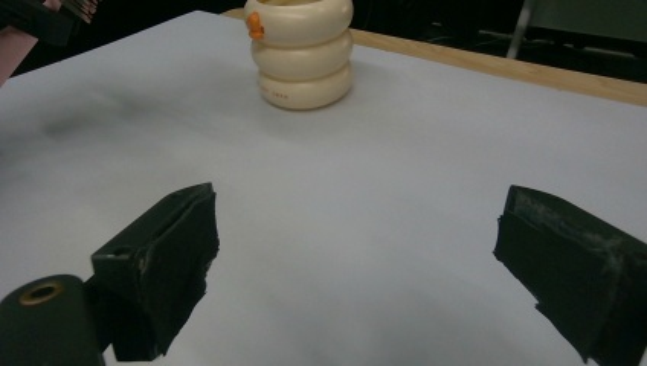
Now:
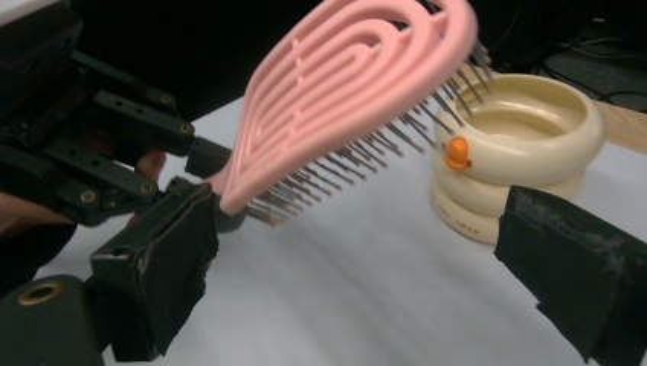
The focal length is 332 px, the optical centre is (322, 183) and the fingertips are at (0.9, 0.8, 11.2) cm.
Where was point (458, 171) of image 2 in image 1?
[261, 43]
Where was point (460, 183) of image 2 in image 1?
[266, 56]
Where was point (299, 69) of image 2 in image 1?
out of view
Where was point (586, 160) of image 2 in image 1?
[345, 24]
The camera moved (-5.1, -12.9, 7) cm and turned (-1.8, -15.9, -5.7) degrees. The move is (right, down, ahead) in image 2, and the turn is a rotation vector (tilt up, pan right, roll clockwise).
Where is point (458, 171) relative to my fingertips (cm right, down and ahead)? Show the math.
Same point in image 1: (261, 43)
Lens distortion: small
Corrected for the turn = (261, 43) rotated by (1.8, 15.9, 5.7) degrees = (368, 31)
Shift in y = 31 - 171 = -140 px
Pixels from centre = 31 - 183 = -152 px
Depth = (focal length × move down - pixels from centre × move ahead) / shift = (332 × (-12.9) - (-152) × 7) / (-140) = (-4282.8 - (-1064)) / (-140) = -3218.8 / (-140) = 23.0 cm
Right of the camera = (x - centre x) × depth / focal length = (458 - 322) × 23.0 / 332 = 9.4 cm
Down from the camera = (y - centre y) × depth / focal length = (171 - 183) × 23.0 / 332 = -0.8 cm
From the fingertips = (right, down, depth) - fingertips = (9.4, -0.8, 23.0) - (0.9, 0.8, 11.2) = (8.5, -1.6, 11.8) cm
Is that point where the fingertips would close? no
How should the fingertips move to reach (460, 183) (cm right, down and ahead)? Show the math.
Same point in image 1: (266, 56)
Lens distortion: small
Corrected for the turn = (266, 56) rotated by (1.8, 15.9, 5.7) degrees = (372, 44)
Shift in y = 44 - 183 = -139 px
Pixels from centre = 44 - 183 = -139 px
Depth = (focal length × move down - pixels from centre × move ahead) / shift = (332 × (-12.9) - (-139) × 7) / (-139) = (-4282.8 - (-973)) / (-139) = -3309.8 / (-139) = 23.8 cm
Right of the camera = (x - centre x) × depth / focal length = (460 - 322) × 23.8 / 332 = 9.9 cm
Down from the camera = (y - centre y) × depth / focal length = (183 - 183) × 23.8 / 332 = 0.0 cm
From the fingertips = (right, down, depth) - fingertips = (9.9, 0.0, 23.8) - (0.9, 0.8, 11.2) = (9.0, -0.8, 12.6) cm
Is that point where the fingertips would close? no
